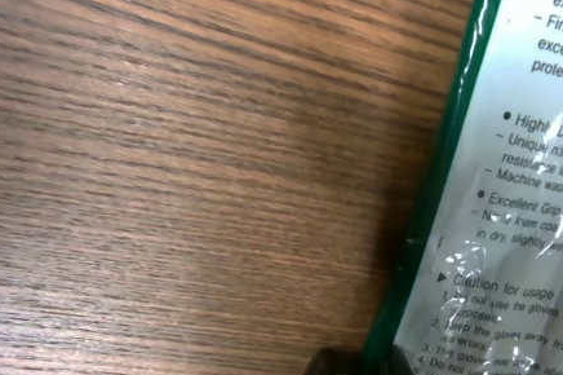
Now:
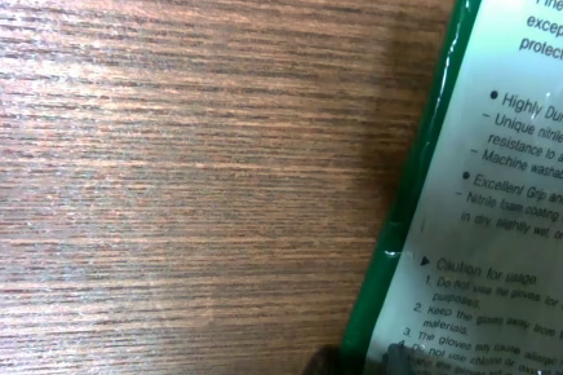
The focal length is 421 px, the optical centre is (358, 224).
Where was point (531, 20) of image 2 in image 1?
moved
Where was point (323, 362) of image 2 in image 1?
on the gripper
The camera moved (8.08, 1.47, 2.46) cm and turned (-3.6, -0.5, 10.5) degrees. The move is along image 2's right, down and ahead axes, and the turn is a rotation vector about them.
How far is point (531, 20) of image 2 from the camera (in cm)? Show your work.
In image 1: it moved, so can't triangulate
Estimated depth: about 8.4 cm
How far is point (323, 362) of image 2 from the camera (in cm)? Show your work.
In image 1: it moves with the camera, so can't triangulate
Estimated depth: about 8.6 cm
